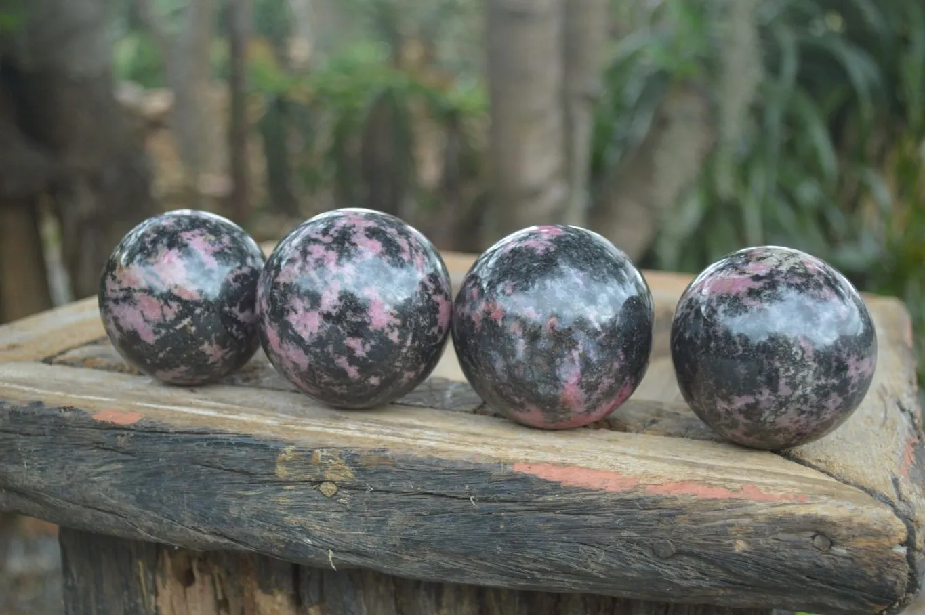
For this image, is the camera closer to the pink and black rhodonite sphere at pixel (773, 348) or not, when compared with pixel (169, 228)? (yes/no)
yes
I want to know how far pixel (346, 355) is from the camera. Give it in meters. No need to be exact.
roughly 0.41 m
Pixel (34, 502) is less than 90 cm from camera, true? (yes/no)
yes
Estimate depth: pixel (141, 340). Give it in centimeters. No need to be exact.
roughly 44 cm
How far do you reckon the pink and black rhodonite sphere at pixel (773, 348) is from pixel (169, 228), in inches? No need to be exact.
roughly 8 in
